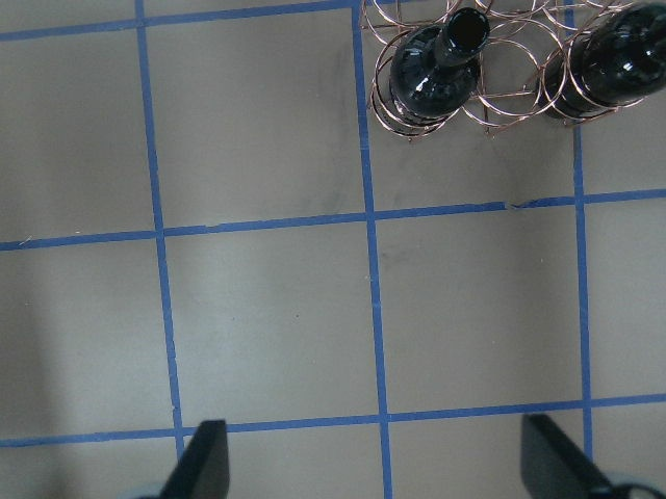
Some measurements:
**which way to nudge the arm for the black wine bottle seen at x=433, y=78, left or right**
Easy: right.

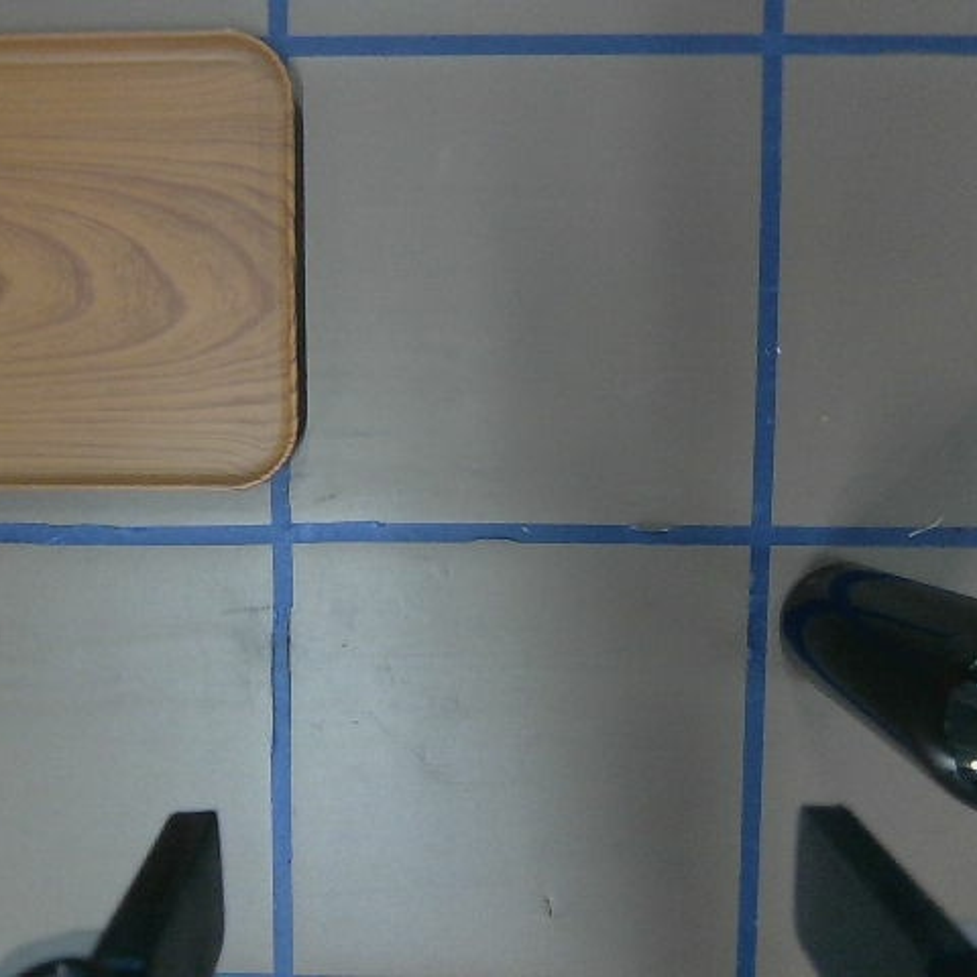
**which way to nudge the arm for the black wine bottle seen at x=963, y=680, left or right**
Easy: right.

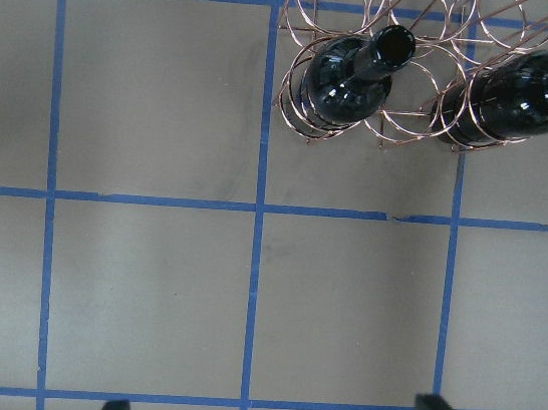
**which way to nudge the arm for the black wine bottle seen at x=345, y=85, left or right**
Easy: right.

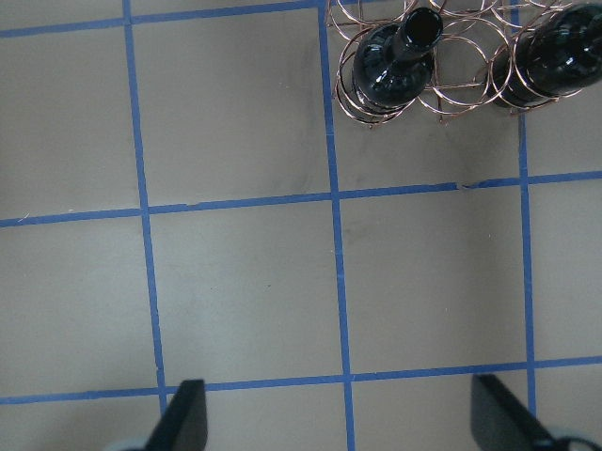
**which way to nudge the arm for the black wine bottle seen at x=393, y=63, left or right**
Easy: right.

